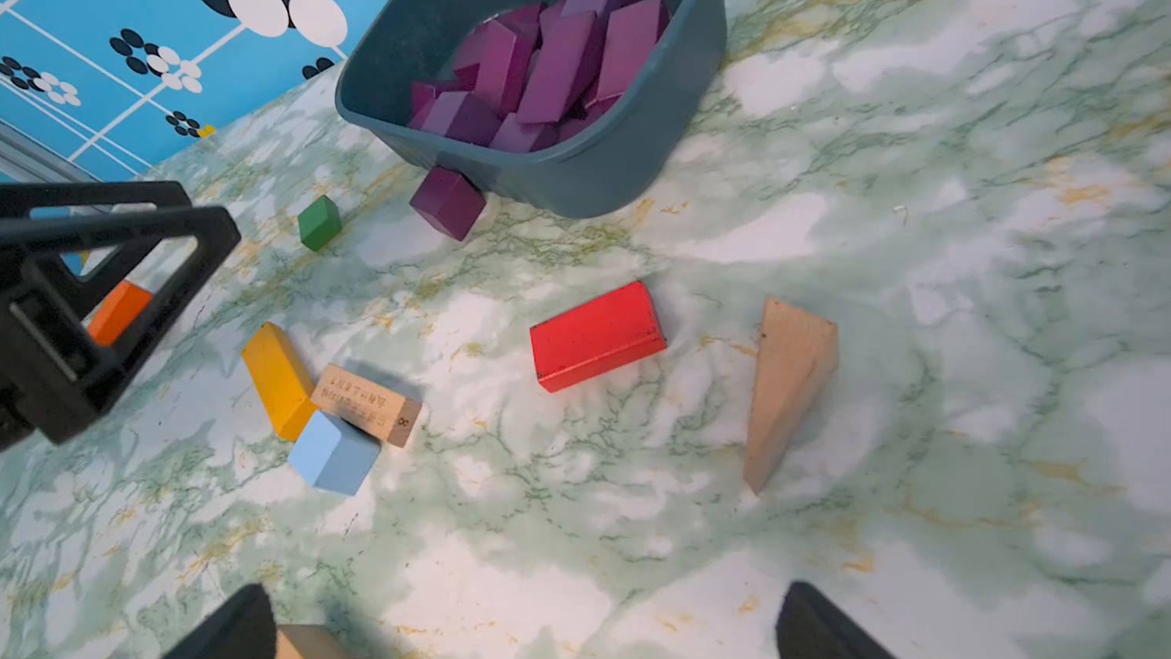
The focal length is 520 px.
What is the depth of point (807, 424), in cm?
19.8
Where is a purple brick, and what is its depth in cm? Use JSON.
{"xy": [568, 68], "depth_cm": 27.0}
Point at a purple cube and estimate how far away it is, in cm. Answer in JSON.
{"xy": [448, 201], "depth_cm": 31.2}
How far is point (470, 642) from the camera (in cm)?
22.3
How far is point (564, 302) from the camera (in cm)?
27.4
